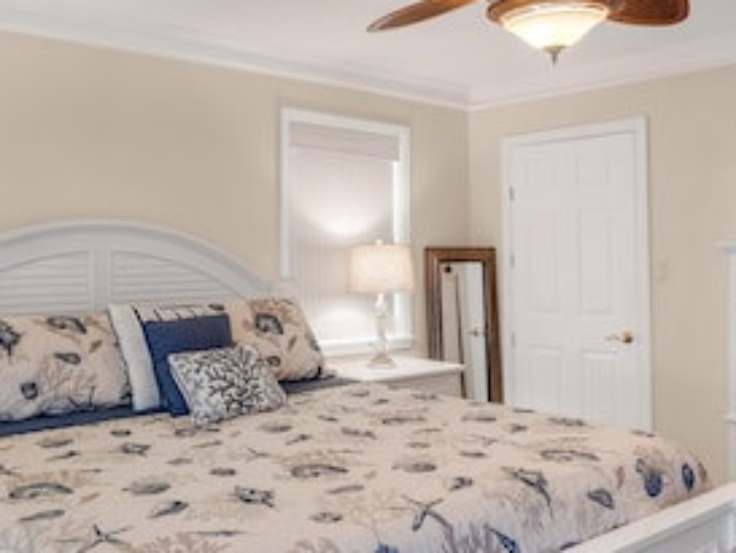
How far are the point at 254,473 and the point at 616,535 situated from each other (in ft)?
3.03

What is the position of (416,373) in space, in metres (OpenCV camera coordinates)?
(0.21, 0.48, 4.12)

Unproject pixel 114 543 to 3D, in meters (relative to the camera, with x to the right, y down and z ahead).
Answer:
(-0.50, 0.53, 1.53)

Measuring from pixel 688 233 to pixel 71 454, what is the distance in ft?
10.9

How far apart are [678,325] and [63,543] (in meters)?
3.58

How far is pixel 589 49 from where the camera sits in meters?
4.30

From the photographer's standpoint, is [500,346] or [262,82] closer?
[262,82]

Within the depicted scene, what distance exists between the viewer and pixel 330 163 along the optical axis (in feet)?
14.4

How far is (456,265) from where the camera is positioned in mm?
5045

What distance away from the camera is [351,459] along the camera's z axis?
87.8 inches

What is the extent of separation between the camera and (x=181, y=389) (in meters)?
2.75

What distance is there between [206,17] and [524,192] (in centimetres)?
234

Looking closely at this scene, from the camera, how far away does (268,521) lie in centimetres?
170

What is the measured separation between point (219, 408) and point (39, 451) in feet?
2.19

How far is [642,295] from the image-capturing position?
4486mm

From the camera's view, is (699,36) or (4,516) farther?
(699,36)

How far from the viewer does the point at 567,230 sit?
476 cm

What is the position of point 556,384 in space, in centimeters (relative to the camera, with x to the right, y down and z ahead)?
(104, 61, 486)

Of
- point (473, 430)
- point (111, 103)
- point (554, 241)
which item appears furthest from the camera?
point (554, 241)

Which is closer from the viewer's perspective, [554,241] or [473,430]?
[473,430]

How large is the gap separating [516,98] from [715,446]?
217 centimetres

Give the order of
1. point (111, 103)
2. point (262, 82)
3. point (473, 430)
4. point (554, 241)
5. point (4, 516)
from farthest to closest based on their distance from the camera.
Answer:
point (554, 241), point (262, 82), point (111, 103), point (473, 430), point (4, 516)

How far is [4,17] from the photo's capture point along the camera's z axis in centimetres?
300
